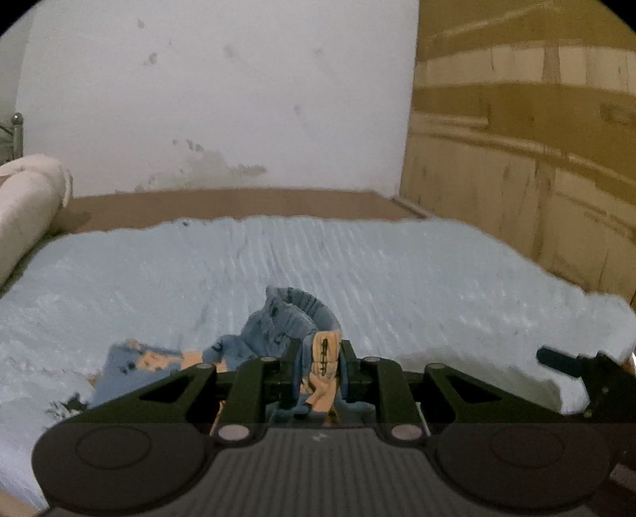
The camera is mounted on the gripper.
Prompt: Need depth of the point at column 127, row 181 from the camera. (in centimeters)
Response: Roughly 123.8 cm.

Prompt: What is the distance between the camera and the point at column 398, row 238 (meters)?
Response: About 0.655 m.

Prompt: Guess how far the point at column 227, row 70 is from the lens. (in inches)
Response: Around 44.1 in.

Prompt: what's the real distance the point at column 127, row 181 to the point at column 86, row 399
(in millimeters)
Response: ~1452 mm

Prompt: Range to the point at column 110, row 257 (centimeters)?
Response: It's roughly 46.6 cm from the lens.

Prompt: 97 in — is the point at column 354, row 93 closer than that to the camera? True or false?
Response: true

